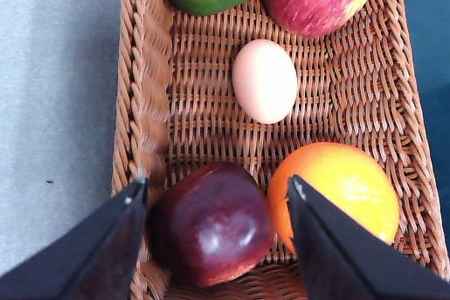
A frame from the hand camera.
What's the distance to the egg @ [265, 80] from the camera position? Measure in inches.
Looking through the camera, the egg @ [265, 80] is about 10.1 in away.
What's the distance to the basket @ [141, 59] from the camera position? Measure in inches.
Looking through the camera, the basket @ [141, 59] is about 8.8 in away.
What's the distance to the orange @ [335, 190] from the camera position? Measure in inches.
Looking through the camera, the orange @ [335, 190] is about 8.9 in away.
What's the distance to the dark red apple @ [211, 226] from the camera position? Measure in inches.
Looking through the camera, the dark red apple @ [211, 226] is about 7.9 in away.
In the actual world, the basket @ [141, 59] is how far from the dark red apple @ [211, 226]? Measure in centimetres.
As the crow flies, the basket @ [141, 59] to the dark red apple @ [211, 226] is 9.7 cm.
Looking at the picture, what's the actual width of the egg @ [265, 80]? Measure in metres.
In reality, the egg @ [265, 80] is 0.043 m wide.
